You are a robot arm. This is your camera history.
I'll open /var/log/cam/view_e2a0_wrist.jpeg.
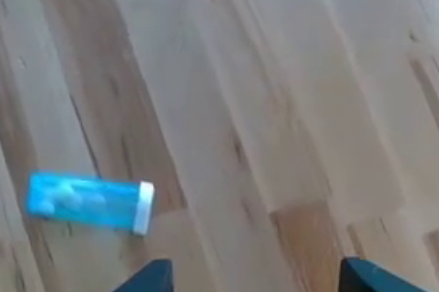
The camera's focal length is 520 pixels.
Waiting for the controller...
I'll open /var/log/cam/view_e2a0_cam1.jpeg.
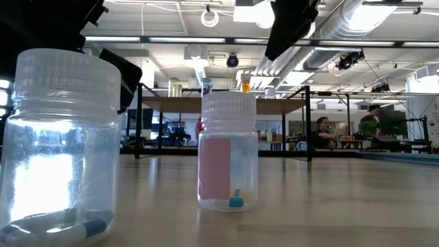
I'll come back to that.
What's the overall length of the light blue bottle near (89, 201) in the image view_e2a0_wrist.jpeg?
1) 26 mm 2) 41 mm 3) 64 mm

3

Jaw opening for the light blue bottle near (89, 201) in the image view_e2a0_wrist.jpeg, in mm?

25 mm

